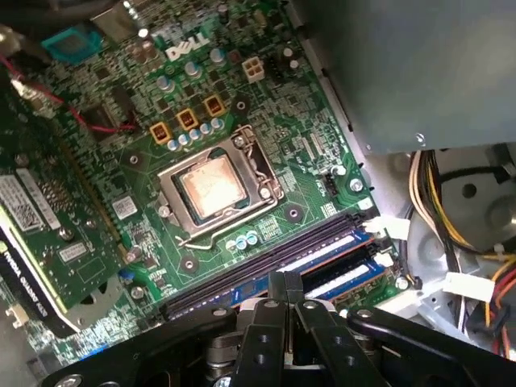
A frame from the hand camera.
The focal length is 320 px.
Operator: Is the CPU socket less broad than 30 mm?
Robot: Nope
Operator: Toward the CPU socket at (x=224, y=185), how far does the motherboard at (x=187, y=169) need to go in each camera direction: left/right, up/down, forward/back? [millimetres] Use signs: + is right and up and forward.
Robot: (+23, -10, +1)
